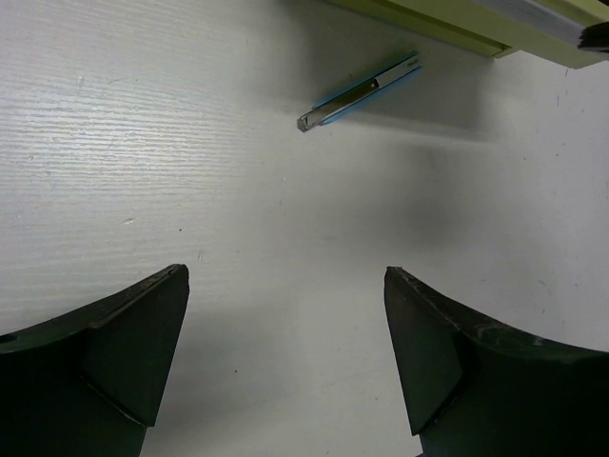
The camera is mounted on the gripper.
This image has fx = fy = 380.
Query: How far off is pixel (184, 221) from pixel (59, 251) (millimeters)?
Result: 71 mm.
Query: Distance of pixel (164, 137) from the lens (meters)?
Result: 0.234 m.
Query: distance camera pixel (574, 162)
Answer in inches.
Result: 19.1 in.
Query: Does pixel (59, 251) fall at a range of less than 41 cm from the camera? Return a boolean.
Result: True
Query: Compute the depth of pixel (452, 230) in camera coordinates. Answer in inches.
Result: 14.5 in.
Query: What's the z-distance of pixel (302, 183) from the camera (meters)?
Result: 0.283 m.
